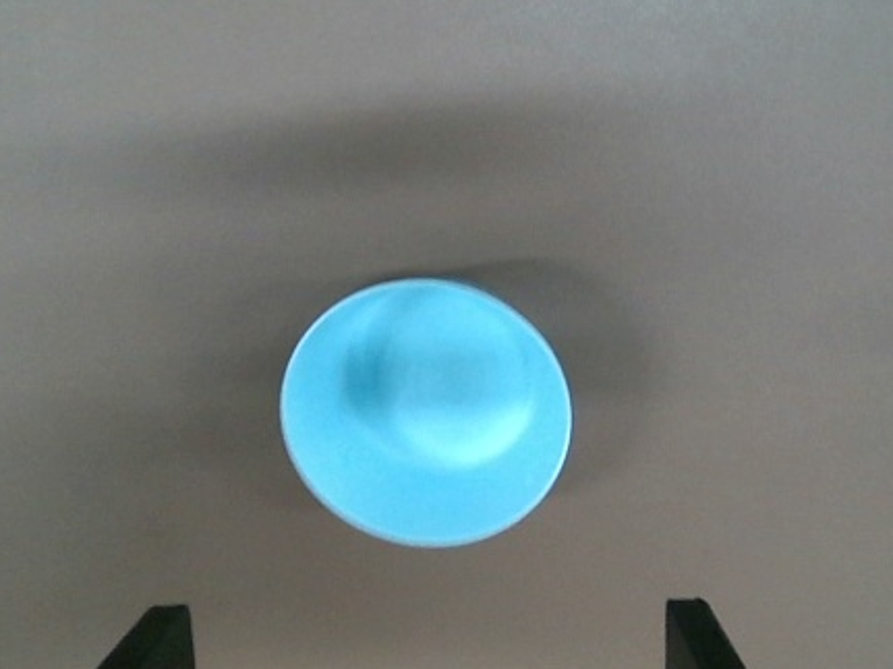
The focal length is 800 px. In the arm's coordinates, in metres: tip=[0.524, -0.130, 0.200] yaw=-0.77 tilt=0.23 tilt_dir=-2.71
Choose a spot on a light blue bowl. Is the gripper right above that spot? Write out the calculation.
Light blue bowl: pixel (425, 396)
Spot straight below the gripper: (492, 310)
Offset right in the picture: about -0.033 m
Offset up in the picture: about -0.044 m
Picture right, in the arm's axes = (cos(yaw), sin(yaw)) = (cos(-0.77), sin(-0.77)) = (0.718, -0.696)
Picture up, in the arm's axes = (-sin(yaw), cos(yaw)) = (0.696, 0.718)
Move = offset right * picture right + offset up * picture up = -0.033 * (0.718, -0.696) + (-0.044) * (0.696, 0.718) = (-0.054, -0.009) m
Goal = tip + move = (0.524, -0.130) + (-0.054, -0.009) = (0.470, -0.139) m
Distance to move = sqrt((-0.054)^2 + (-0.009)^2) = 0.055 m
Lined up (within 0.02 m)? 0.055 >= 0.02, so no
